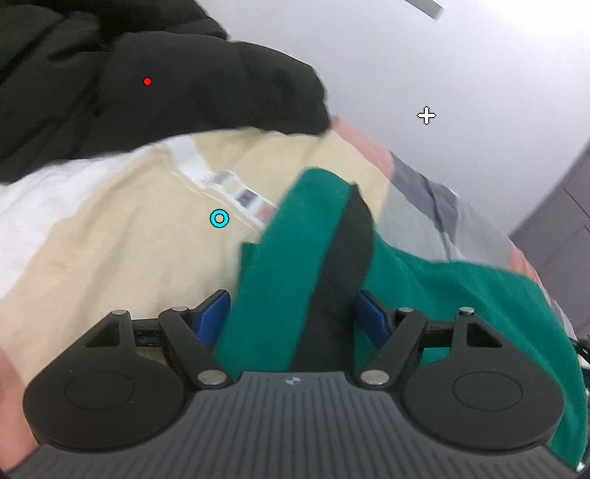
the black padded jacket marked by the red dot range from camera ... 21 centimetres
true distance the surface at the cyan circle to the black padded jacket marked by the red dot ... 16 centimetres
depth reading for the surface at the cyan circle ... 21 centimetres
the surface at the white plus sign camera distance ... 126 centimetres
